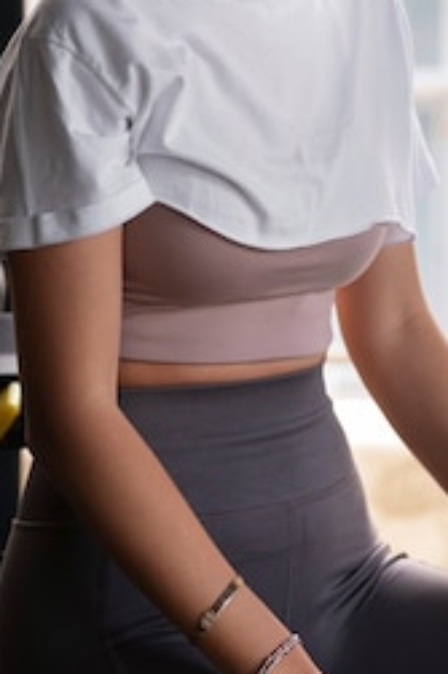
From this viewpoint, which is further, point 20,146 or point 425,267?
point 425,267

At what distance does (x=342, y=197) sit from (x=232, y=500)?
231 mm

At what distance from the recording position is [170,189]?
1450mm

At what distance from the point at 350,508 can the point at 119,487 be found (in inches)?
8.5

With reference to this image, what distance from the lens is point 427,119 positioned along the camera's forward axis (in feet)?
8.98

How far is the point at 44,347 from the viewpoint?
1.41 m

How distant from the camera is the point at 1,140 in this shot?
1.45m

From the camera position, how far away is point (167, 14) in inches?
57.6

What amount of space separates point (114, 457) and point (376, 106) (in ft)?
1.18

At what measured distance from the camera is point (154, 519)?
1.38m

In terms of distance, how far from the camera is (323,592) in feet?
4.90

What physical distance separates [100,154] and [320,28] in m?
0.23

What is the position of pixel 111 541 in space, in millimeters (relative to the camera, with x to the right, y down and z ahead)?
(-72, 130, 1397)

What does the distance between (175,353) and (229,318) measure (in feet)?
0.15

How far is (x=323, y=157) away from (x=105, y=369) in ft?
0.78

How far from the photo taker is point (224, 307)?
1.49 meters

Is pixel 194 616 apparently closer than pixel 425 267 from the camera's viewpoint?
Yes

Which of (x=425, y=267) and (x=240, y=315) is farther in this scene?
(x=425, y=267)

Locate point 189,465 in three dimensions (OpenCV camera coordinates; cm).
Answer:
(-2, 9, 147)

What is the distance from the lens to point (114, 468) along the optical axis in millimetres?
1395

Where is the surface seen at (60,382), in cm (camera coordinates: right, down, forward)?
(-11, 3, 140)
